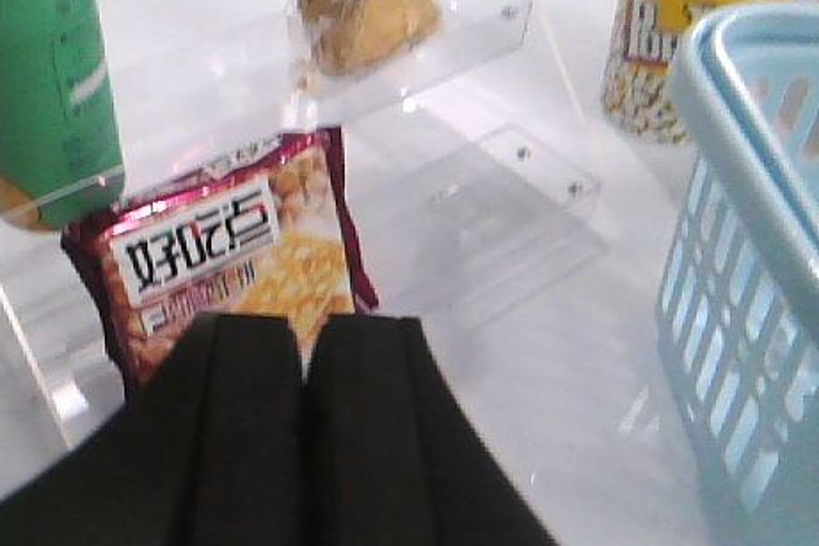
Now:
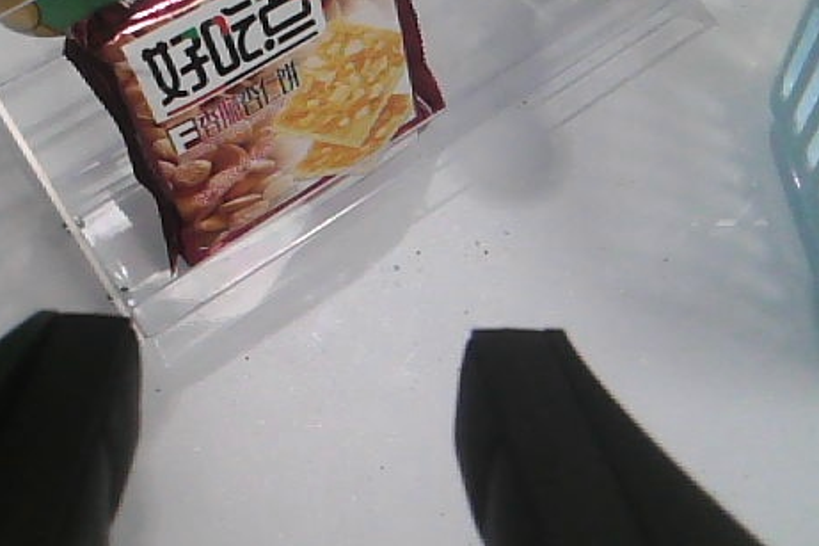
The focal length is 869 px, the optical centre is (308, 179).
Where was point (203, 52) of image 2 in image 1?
[176, 250]
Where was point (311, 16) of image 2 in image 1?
[268, 225]
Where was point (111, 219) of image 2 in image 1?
[73, 399]
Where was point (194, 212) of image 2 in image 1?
hidden
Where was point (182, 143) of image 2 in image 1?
[151, 325]
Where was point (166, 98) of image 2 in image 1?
[141, 286]
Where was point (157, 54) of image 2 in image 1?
[138, 249]
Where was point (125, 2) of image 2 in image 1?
[114, 207]
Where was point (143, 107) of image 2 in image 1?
[121, 293]
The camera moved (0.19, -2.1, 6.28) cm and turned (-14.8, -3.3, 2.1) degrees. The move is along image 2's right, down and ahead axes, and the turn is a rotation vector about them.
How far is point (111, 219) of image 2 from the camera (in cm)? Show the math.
Match in image 1: (73, 399)
Lens distortion: small
Without the rotation = (73, 399) rotated by (14.8, 3.3, -2.1) degrees = (136, 176)
Shift in y = 176 − 219 = -43 px
Pixels from centre = 176 − 179 = -3 px
Depth = (focal length × move down − pixels from centre × move ahead) / shift = (869 × (-2.1) − (-3) × 6.28) / (-43) = (-1824.9 − (-18.84)) / (-43) = -1806.06 / (-43) = 42.0 cm
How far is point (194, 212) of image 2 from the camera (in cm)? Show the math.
Match in image 1: hidden, so can't triangulate
Depth ≈ 35.8 cm
